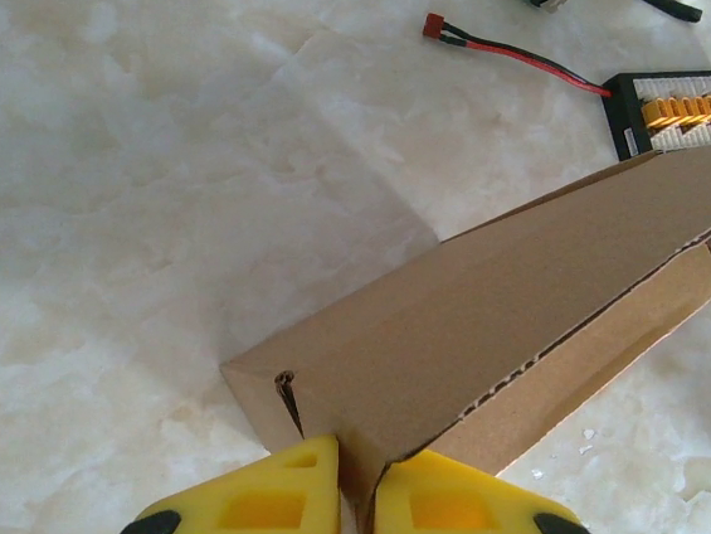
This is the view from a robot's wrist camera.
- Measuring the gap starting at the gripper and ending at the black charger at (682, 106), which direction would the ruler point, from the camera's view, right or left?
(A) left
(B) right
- B
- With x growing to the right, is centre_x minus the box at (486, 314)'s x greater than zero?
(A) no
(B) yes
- A
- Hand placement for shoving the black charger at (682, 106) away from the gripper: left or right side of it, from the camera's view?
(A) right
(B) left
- B
